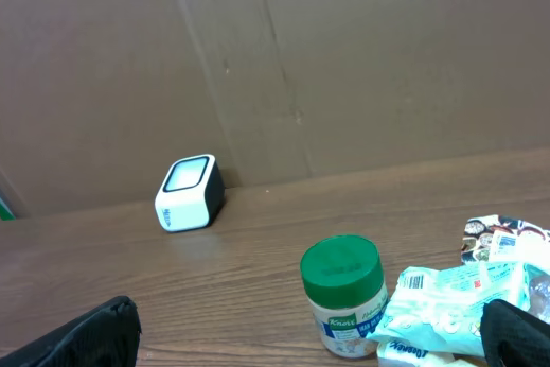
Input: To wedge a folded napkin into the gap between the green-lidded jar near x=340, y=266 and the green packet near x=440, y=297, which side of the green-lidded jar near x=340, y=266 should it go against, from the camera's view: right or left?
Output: Right.
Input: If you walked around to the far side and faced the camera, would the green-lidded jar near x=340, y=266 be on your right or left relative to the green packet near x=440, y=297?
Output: Right.
